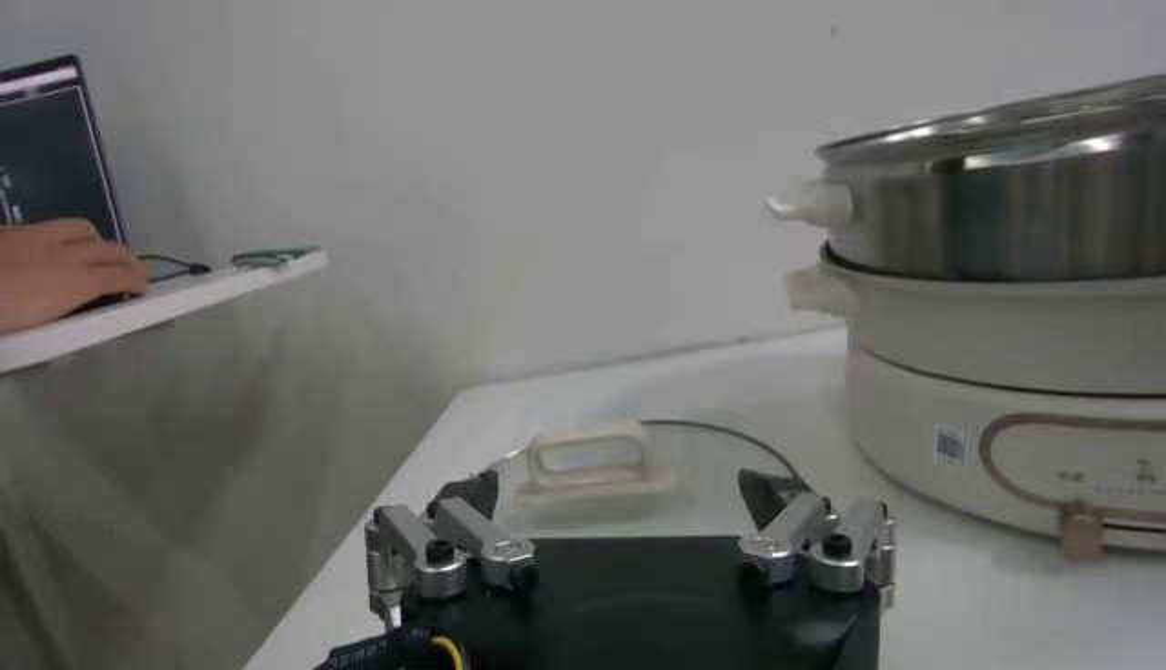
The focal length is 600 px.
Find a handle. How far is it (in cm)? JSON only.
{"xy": [820, 203], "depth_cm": 37.0}
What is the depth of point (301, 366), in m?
0.796
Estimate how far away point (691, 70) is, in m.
0.647
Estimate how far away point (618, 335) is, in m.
0.744
